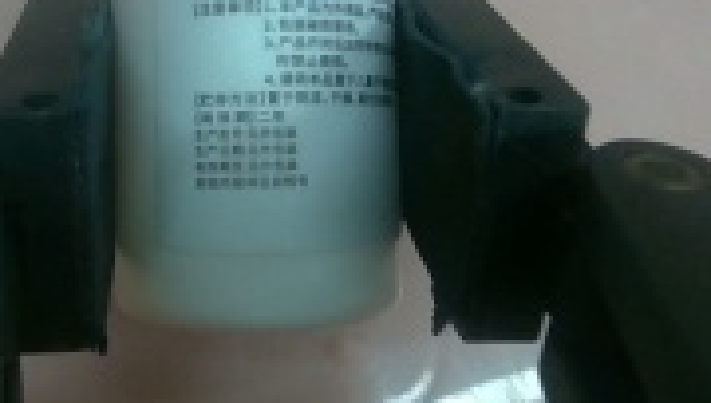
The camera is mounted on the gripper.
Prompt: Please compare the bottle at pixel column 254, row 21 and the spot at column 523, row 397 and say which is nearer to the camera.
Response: the bottle at pixel column 254, row 21

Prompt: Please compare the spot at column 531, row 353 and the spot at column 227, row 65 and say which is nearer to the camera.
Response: the spot at column 227, row 65

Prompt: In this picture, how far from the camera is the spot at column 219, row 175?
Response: 3.2 inches

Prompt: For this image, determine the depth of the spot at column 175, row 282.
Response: 3.3 inches

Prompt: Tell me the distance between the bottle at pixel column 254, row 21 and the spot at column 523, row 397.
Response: 2.7 inches

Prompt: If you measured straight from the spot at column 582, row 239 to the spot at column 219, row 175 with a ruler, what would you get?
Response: 1.3 inches

